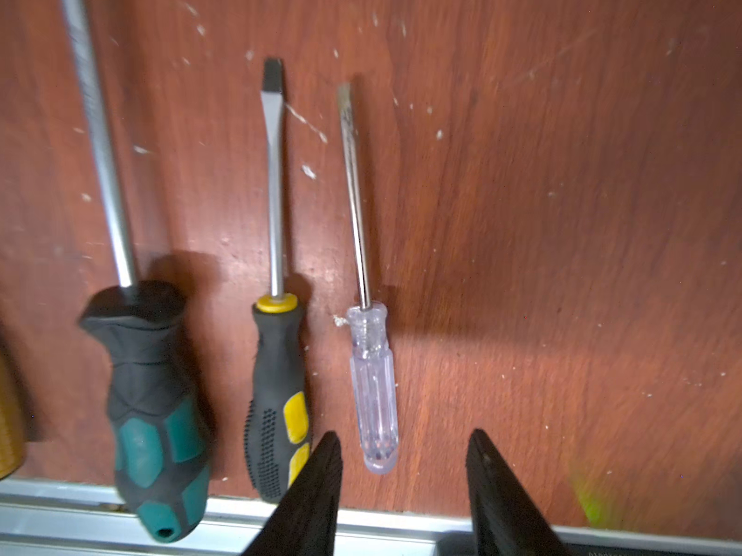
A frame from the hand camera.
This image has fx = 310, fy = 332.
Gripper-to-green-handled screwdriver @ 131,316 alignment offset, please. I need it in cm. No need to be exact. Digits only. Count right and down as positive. [-9, -3]
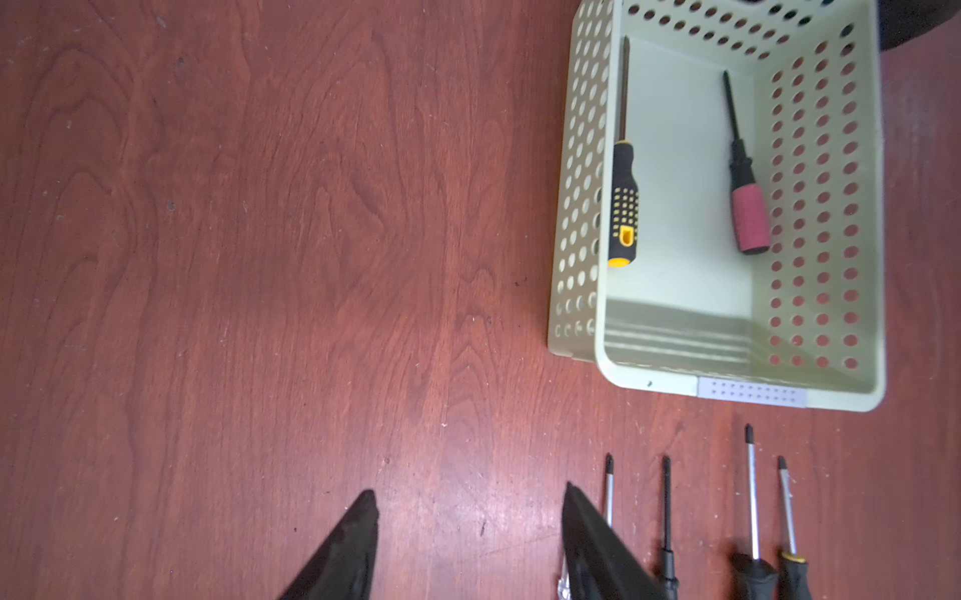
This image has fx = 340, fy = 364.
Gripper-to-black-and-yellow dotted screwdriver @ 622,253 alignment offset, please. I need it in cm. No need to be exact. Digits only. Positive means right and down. [11, -1]
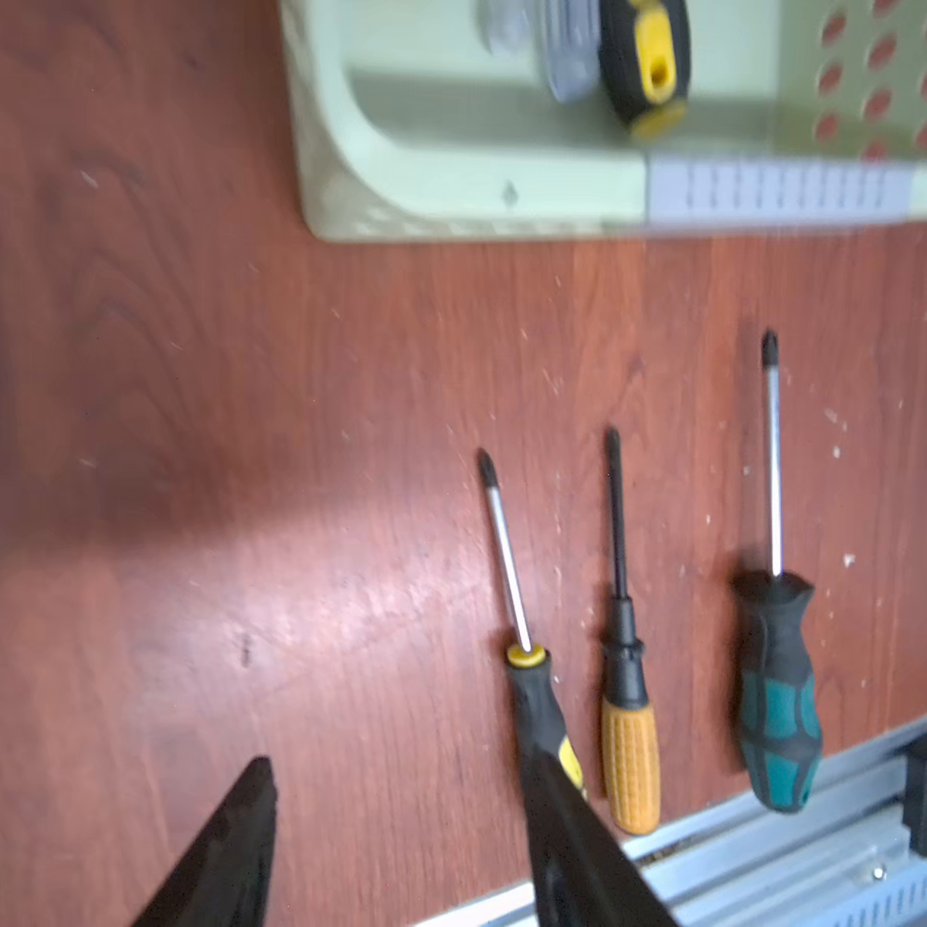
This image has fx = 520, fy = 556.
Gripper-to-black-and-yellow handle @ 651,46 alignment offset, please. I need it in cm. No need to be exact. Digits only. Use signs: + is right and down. [8, -13]
